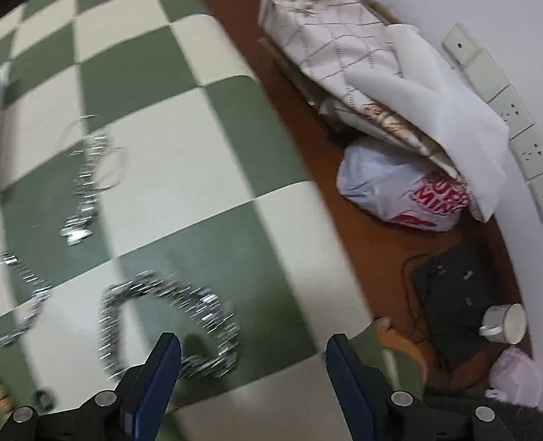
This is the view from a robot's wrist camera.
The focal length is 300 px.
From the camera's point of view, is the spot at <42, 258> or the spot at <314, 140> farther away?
The spot at <314, 140>.
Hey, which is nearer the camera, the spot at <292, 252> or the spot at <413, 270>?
The spot at <292, 252>.
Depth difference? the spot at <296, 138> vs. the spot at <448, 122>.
29.5 cm.
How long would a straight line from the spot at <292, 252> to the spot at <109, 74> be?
16.9 cm.
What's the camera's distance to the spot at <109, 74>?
16.7 cm.
